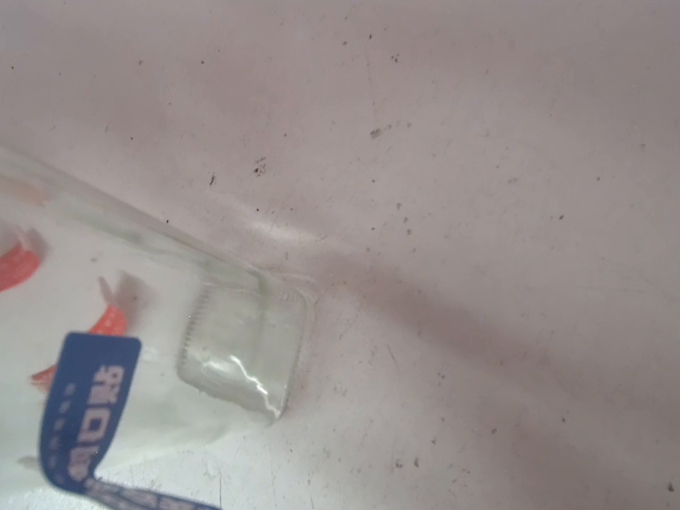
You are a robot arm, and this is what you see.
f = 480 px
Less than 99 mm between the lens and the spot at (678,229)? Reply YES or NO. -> NO
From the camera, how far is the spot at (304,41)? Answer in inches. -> 9.5 in
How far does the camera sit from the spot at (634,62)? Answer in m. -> 0.226 m
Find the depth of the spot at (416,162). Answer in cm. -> 22.1 cm
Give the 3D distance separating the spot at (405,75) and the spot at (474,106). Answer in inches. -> 1.3 in
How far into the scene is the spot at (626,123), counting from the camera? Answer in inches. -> 8.7 in
